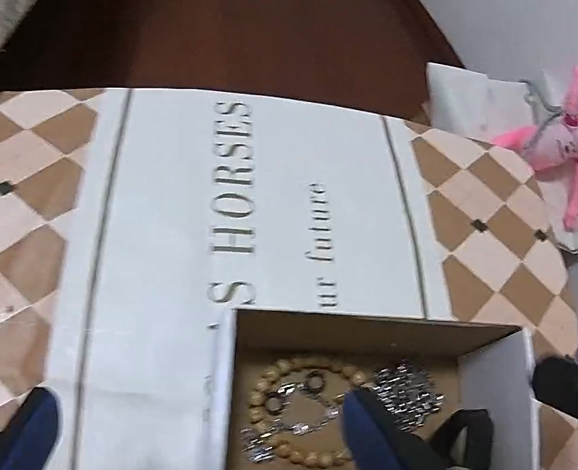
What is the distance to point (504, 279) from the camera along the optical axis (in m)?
0.322

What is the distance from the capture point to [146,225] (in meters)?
0.266

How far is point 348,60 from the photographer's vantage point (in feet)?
3.850

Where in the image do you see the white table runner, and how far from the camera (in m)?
(168, 224), 0.271 m

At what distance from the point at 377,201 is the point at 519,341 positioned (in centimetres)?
15.3

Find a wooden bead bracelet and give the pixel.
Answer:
[315,458]

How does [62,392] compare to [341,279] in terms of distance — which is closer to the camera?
[62,392]

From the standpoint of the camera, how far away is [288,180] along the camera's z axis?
0.312 m

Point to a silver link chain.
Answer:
(291, 424)

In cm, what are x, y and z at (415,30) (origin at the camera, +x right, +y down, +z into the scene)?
(51.1, -76.7, 139.8)

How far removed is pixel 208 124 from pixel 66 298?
0.174 meters

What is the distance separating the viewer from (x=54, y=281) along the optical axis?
232 millimetres

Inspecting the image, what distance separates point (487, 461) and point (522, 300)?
168 mm

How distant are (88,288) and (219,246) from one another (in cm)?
8.9

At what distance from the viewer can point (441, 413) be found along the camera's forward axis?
0.251 metres

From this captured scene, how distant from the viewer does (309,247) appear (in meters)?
0.288

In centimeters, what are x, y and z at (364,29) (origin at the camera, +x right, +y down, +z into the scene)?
(28.6, -69.8, 129.7)

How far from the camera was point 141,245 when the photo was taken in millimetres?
259

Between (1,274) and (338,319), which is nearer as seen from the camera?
(338,319)

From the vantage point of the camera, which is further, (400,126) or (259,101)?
(400,126)
